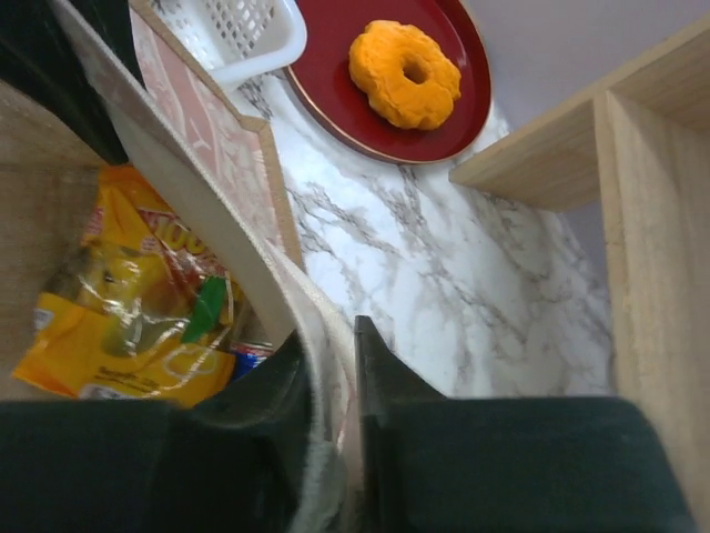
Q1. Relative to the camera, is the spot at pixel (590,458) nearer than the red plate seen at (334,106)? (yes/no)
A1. yes

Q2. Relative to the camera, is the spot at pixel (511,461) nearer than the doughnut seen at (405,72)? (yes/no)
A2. yes

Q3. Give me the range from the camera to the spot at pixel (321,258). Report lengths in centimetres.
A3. 45.2 cm or so.

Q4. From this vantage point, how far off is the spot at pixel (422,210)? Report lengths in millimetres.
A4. The camera is 524 mm from the spot at pixel (422,210).

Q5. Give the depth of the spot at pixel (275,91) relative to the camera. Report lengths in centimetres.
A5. Maybe 46.5 cm.

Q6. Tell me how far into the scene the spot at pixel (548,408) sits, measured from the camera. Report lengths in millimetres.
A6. Somewhere near 34 mm.

